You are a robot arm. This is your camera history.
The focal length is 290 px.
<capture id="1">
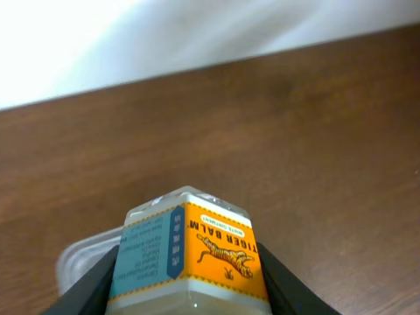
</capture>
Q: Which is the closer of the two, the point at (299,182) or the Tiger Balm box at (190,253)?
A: The nearer to the camera, of the point at (299,182) and the Tiger Balm box at (190,253), is the Tiger Balm box at (190,253).
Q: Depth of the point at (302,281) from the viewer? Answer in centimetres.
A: The depth of the point at (302,281) is 34.5 centimetres.
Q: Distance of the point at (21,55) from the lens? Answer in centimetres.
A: The image puts the point at (21,55) at a depth of 29.7 centimetres.
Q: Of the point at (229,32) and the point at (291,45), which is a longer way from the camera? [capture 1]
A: Of the point at (229,32) and the point at (291,45), the one with the larger depth is the point at (291,45).
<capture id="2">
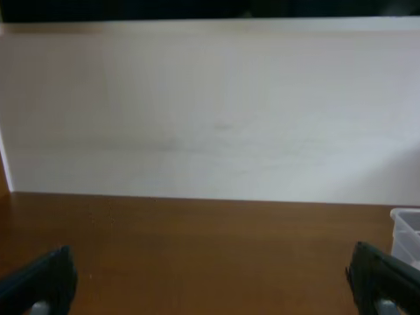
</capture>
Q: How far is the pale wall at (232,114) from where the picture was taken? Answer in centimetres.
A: The pale wall at (232,114) is at a depth of 60.4 centimetres.
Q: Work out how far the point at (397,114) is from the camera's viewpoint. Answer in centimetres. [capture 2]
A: The distance between the lens and the point at (397,114) is 56.5 centimetres.
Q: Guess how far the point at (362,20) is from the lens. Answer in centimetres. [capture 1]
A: Relative to the camera, the point at (362,20) sits at a depth of 51.9 centimetres.
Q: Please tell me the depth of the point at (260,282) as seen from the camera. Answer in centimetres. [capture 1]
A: The depth at the point at (260,282) is 7.4 centimetres.
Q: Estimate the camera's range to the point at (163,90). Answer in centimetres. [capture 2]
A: From where the picture was taken, the point at (163,90) is about 60.6 centimetres away.
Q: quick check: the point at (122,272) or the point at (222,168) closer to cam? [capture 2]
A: Between the point at (122,272) and the point at (222,168), the one that comes first in depth is the point at (122,272).
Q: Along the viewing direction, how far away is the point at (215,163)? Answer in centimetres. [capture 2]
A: The point at (215,163) is at a depth of 64.3 centimetres.
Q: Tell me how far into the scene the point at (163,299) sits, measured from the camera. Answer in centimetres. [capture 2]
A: From the lens, the point at (163,299) is about 37.8 centimetres away.
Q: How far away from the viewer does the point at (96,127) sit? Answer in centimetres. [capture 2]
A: The point at (96,127) is at a depth of 64.9 centimetres.
